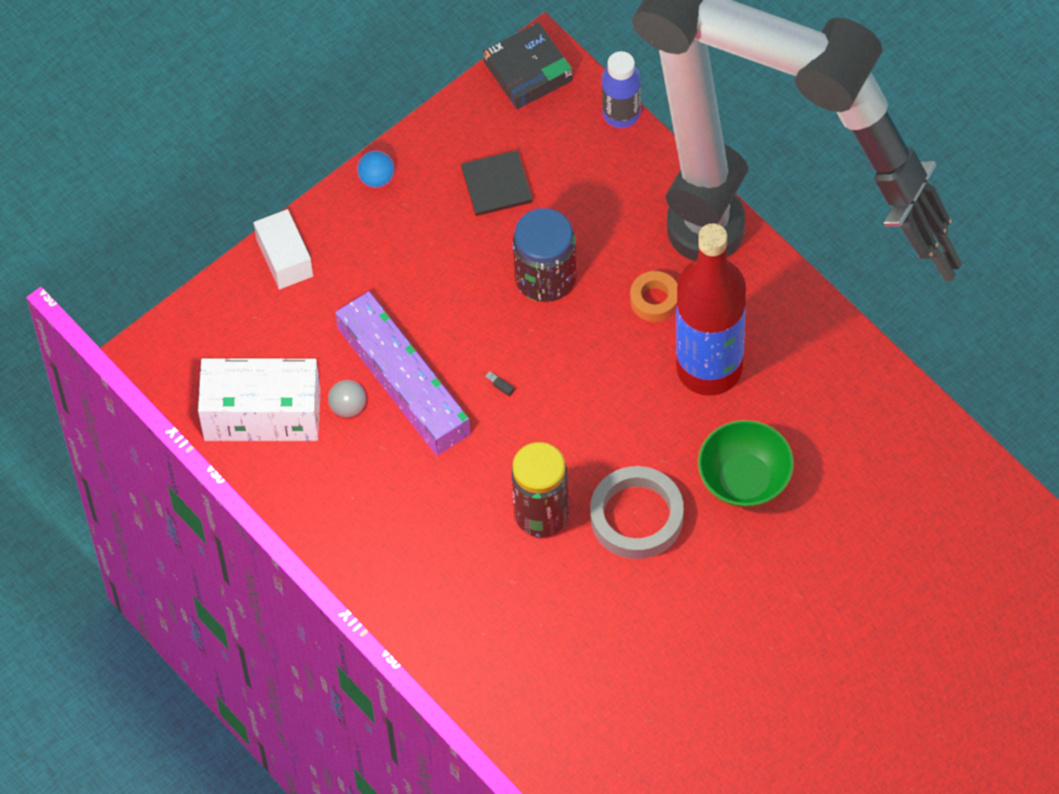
Which of pixel 760,66 and the jar at 540,490 is the camera farther from?

pixel 760,66

Please report the distance between the lens and pixel 209,376. Answer in m. Number only.

4.78

Checking: how far is the bowl at 745,463 from my camera right now, in m? Number only.

4.79

Please report the distance between the lens and the box at 402,373. Answer in m. Number only.

4.81

